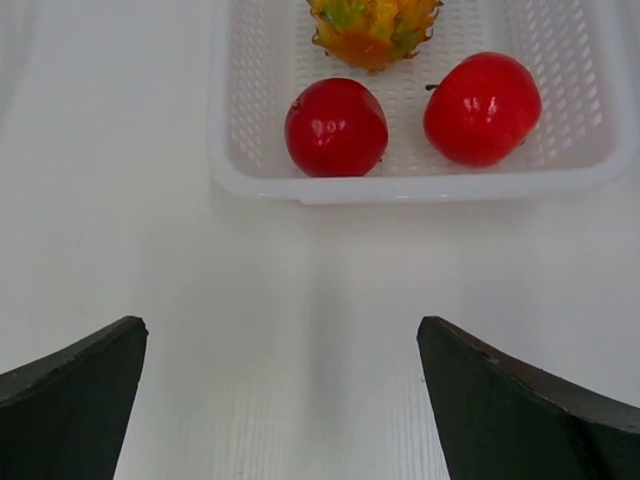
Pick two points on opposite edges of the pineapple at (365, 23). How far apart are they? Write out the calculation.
Actual size ≈ 8.9 cm
Endpoints: (317, 23), (432, 23)
Size in the image = 432 - 317 = 115 px
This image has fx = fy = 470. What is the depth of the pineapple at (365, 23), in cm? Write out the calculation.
Depth = focal length · actual size / size in the image = 470 · 8.9 / 115 = 36.4 cm
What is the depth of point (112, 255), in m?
0.40
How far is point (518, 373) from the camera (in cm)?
9.8
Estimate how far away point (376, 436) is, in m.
0.33
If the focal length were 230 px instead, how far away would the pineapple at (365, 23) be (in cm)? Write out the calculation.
Depth = focal length · actual size / size in the image = 230 · 8.9 / 115 = 17.8 cm
